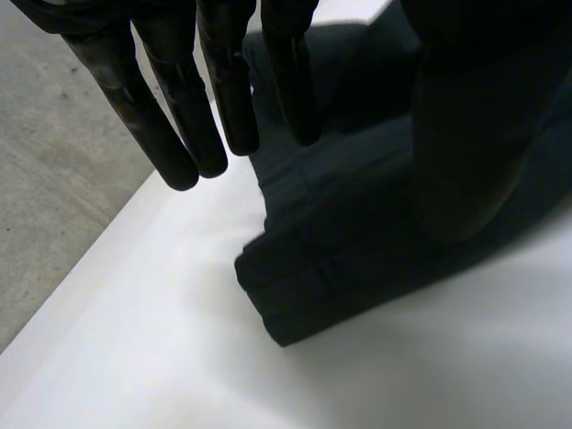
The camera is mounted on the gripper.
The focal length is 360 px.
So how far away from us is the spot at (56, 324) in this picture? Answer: 37.0 cm
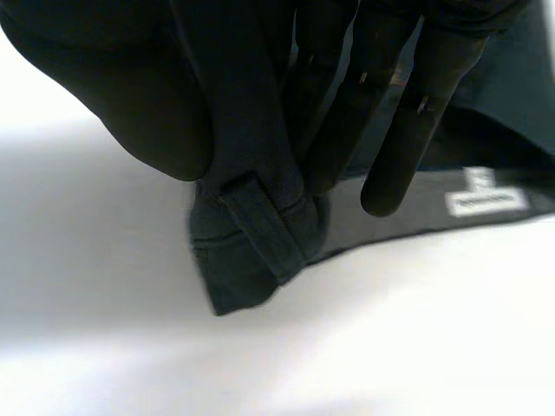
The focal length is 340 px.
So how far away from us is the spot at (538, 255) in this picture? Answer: 26.8 cm
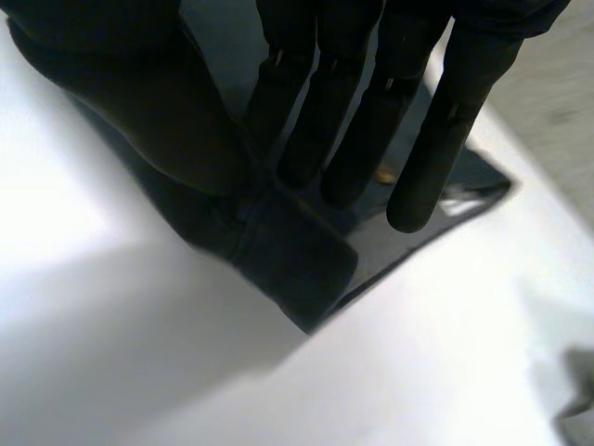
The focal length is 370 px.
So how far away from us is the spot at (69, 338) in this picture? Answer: 14.3 cm
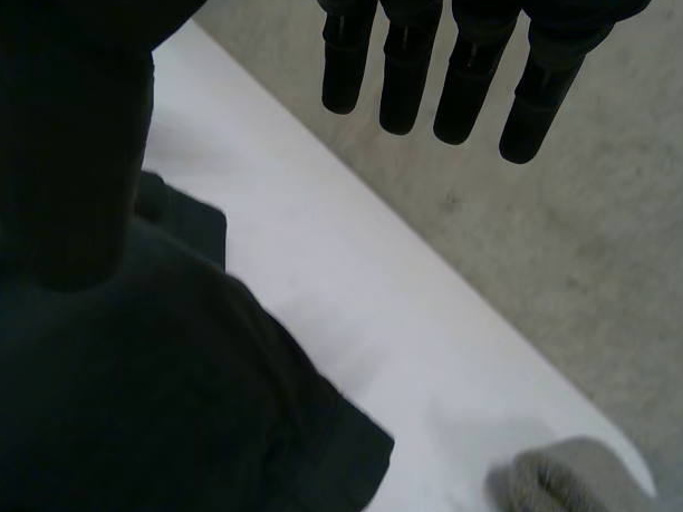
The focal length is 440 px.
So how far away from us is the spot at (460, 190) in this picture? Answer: 66.5 cm
